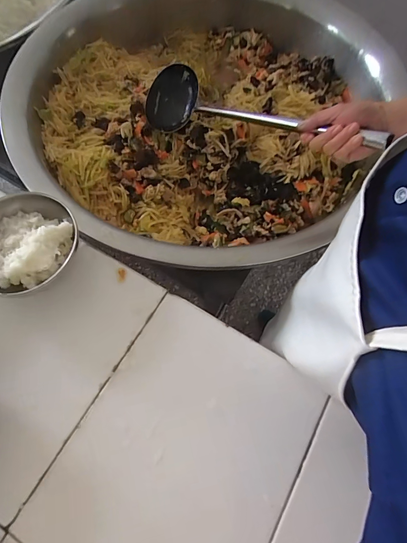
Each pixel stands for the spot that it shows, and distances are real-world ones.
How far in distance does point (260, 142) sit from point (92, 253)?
0.430 meters

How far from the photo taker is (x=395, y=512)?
0.196 metres

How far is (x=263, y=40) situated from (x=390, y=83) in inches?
15.03

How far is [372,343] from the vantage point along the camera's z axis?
24.1cm

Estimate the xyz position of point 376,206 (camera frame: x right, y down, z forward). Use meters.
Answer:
(0.140, -0.054, 0.281)

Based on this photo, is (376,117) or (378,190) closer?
(378,190)

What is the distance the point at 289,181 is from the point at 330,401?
427 millimetres

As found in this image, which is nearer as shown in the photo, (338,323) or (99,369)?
(338,323)

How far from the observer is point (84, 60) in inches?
29.19

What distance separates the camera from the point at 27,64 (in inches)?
25.92

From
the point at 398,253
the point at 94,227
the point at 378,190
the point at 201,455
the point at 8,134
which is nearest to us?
the point at 398,253

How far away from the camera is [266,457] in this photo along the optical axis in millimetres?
420

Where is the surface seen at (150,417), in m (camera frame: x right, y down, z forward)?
(-0.068, 0.182, 0.423)

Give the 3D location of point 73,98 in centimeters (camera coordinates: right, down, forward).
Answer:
(-28.8, -38.2, 69.5)

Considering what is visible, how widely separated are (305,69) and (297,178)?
1.064 feet

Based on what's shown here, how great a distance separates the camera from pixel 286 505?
0.398m

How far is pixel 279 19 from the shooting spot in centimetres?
85.4

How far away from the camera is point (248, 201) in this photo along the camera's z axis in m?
0.661

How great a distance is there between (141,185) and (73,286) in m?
0.254

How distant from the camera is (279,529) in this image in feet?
1.268

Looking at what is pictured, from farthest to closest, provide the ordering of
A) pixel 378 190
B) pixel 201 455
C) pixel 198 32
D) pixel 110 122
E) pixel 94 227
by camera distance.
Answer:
pixel 198 32, pixel 110 122, pixel 94 227, pixel 201 455, pixel 378 190

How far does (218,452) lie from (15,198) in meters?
0.436
